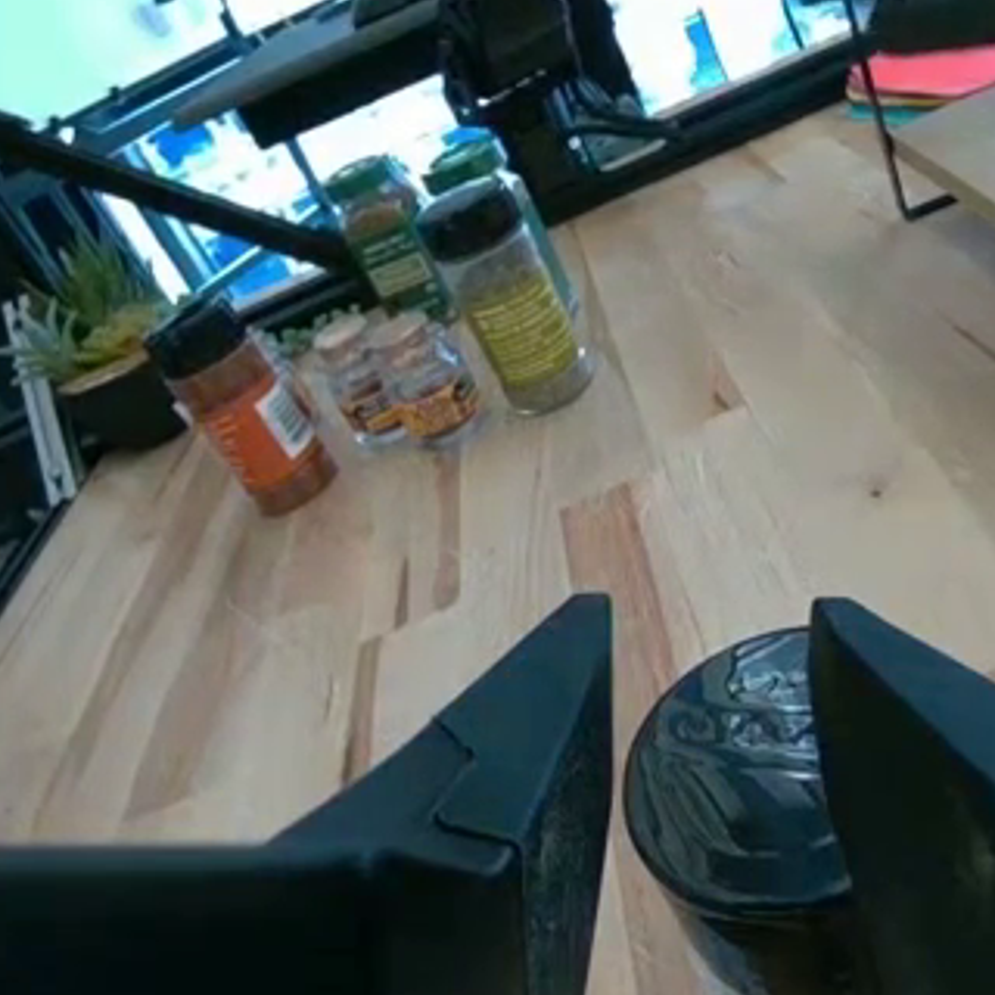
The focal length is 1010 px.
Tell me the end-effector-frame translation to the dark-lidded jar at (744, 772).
5 mm right, then 24 mm down, then 8 mm forward.
